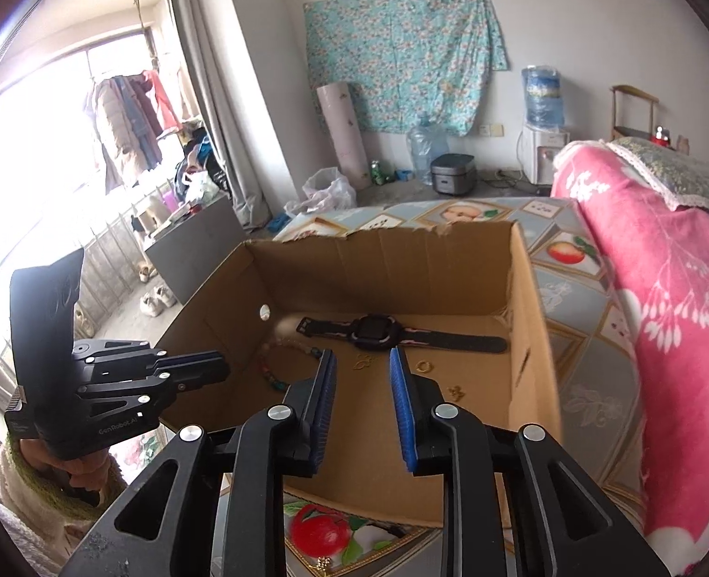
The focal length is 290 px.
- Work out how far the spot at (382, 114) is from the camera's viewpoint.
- 1714 mm
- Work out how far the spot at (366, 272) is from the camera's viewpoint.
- 296 mm
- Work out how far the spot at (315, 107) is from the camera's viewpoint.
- 1780 mm
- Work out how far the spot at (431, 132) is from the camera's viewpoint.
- 1555 mm
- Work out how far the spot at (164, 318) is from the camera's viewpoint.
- 1392 mm
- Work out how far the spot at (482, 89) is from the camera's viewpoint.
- 1339 mm
